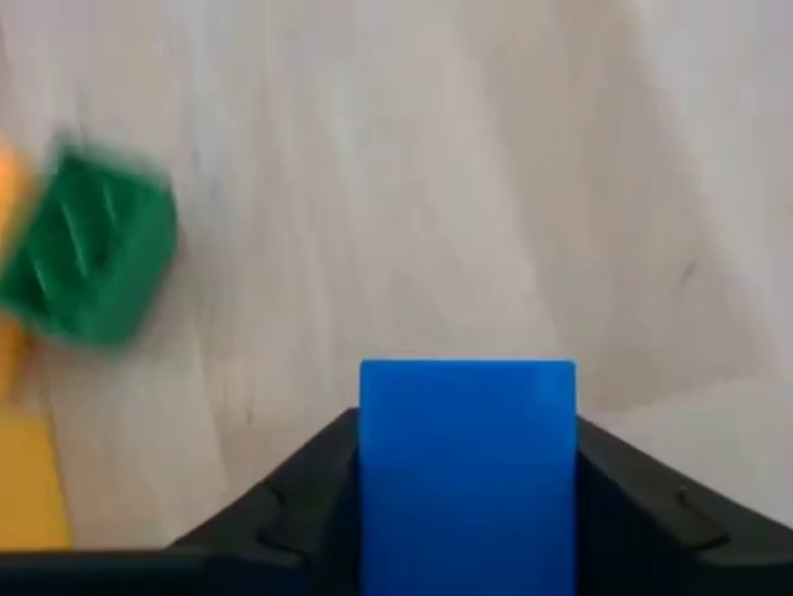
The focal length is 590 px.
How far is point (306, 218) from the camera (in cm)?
16.8
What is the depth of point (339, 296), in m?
0.163
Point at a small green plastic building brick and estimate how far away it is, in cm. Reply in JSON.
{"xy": [84, 270], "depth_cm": 14.8}
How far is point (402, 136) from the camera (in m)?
0.169
